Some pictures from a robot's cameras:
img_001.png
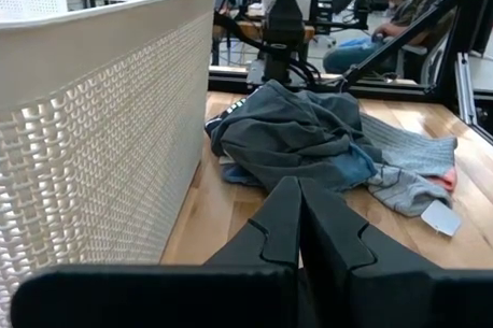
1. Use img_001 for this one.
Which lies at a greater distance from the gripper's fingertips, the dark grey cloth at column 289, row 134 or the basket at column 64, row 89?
the dark grey cloth
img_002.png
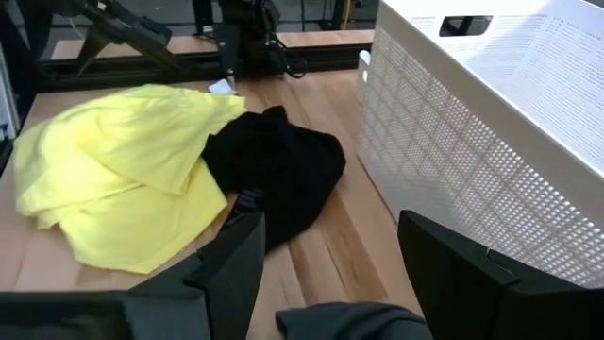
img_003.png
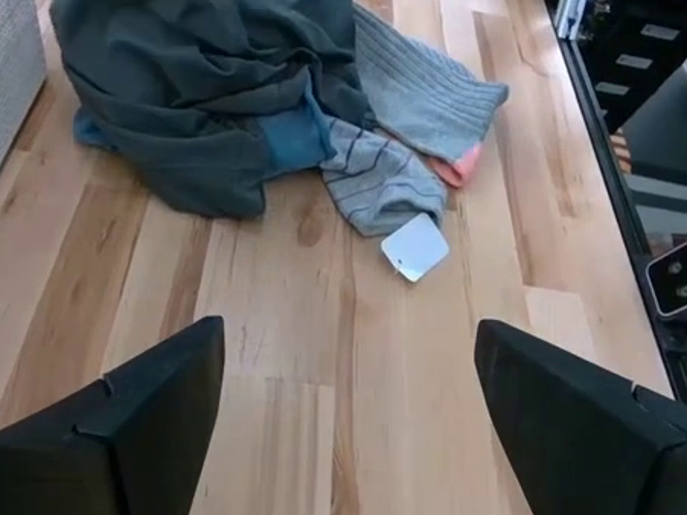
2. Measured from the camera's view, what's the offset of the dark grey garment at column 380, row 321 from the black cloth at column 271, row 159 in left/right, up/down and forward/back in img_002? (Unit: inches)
4.3 inches right / 5.6 inches down / 5.2 inches back
